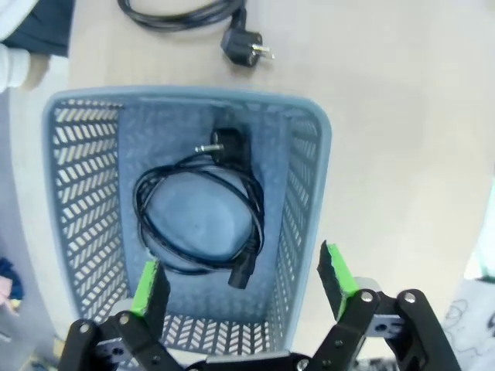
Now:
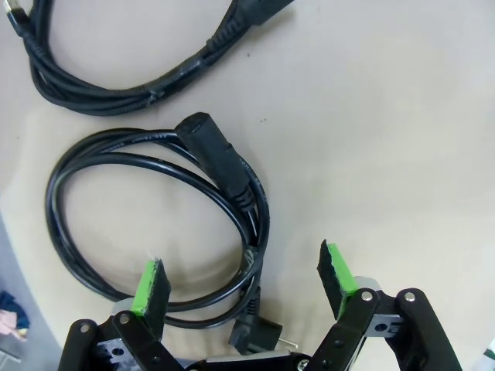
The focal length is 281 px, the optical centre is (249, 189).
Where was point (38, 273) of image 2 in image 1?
[85, 36]
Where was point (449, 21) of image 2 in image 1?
out of view
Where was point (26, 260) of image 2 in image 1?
[80, 27]
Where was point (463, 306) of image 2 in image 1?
[430, 89]
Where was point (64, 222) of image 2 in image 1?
out of view
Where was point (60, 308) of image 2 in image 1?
[89, 66]
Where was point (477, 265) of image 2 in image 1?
[423, 43]
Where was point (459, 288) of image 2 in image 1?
[414, 60]
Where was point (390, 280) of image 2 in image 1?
[343, 25]
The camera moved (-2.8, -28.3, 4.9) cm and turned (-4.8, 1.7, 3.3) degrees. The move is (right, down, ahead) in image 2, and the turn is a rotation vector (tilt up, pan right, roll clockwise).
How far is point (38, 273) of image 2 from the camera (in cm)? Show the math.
Match in image 1: (85, 36)
Lens distortion: too large to triangulate
Depth by eye ≈ 20.2 cm
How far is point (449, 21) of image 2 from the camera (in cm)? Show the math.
Match in image 1: out of view, so can't triangulate
Depth by eye ≈ 12.6 cm
